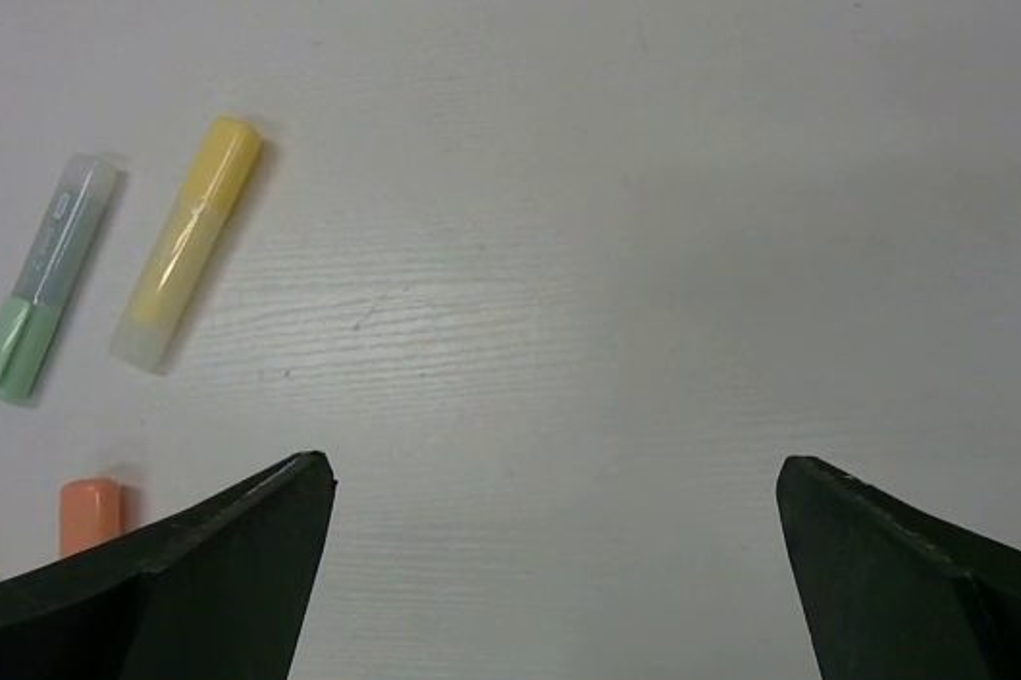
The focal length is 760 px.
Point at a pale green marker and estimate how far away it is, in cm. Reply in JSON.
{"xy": [14, 347], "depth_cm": 33.0}
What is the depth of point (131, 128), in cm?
36.0
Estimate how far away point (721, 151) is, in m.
0.313
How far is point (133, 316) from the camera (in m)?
0.326
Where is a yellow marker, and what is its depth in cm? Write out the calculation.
Pixel: (230, 155)
Endpoints: (129, 363), (242, 123)
Size in pixels = √((242 − 129)² + (363 − 123)²) = 265 px
Physical size ≈ 11.6 cm
Distance from the camera = focal length × physical size / size in pixels = 760 × 11.6 / 265 = 33.3 cm
